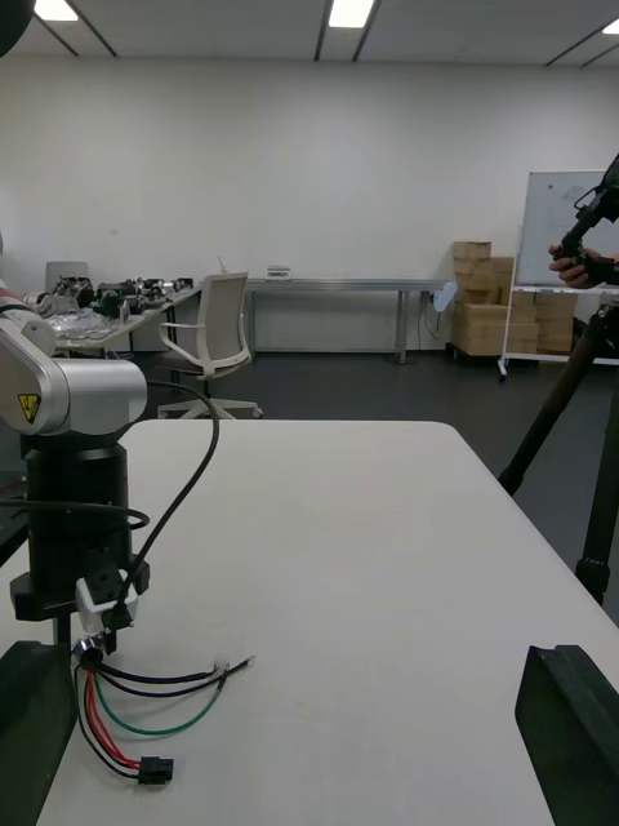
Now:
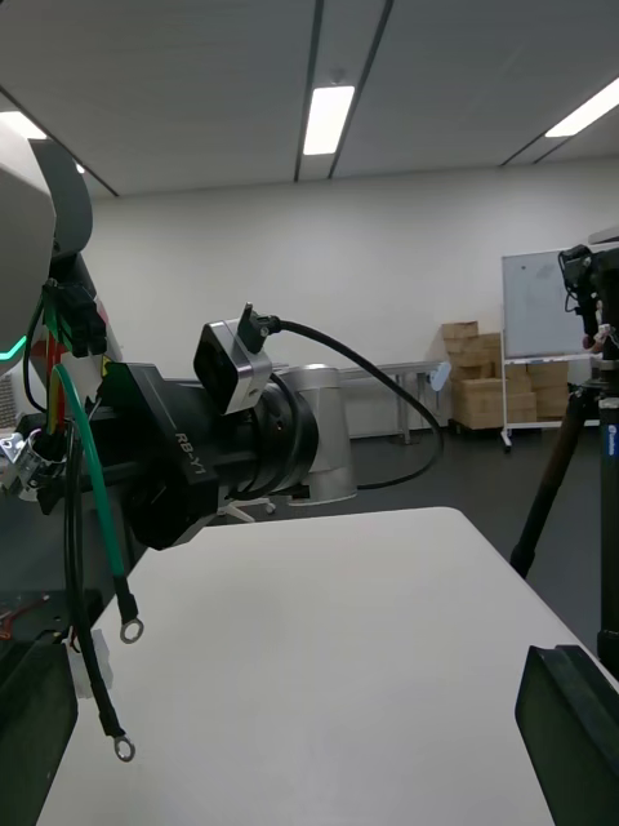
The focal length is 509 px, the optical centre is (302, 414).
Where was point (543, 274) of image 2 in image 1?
[570, 196]
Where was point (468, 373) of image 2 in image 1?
[474, 297]
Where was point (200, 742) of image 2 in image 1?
[157, 633]
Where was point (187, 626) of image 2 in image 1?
[156, 516]
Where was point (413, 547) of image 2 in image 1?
[402, 459]
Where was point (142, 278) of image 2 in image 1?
[139, 157]
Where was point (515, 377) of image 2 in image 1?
[521, 306]
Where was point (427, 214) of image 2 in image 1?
[455, 116]
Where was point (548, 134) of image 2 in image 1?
[606, 31]
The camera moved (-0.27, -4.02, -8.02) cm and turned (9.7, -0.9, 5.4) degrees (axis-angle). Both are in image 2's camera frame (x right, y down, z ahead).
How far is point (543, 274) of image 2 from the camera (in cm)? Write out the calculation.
Same point in image 1: (570, 196)
Lens distortion: small
Without the rotation = (570, 196) rotated by (-9.7, 0.9, -5.4) degrees = (547, 268)
Shift in y = 268 - 274 = -6 px, too small to triangulate
Estimated depth ≈ 436.9 cm
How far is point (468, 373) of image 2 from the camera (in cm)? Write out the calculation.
Same point in image 1: (474, 297)
Lens distortion: small
Without the rotation = (474, 297) rotated by (-9.7, 0.9, -5.4) degrees = (471, 369)
Shift in y = 369 - 373 = -4 px, too small to triangulate
Estimated depth ≈ 521.7 cm
